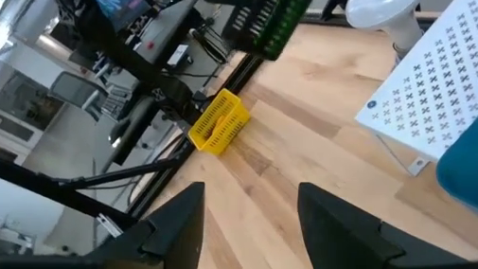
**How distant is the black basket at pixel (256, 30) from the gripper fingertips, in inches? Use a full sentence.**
The distance from the fingertips to the black basket at pixel (256, 30) is 14in.

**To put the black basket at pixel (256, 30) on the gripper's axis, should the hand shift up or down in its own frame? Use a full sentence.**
To aim directly at the black basket at pixel (256, 30), the end effector must shift, in its own frame, up.

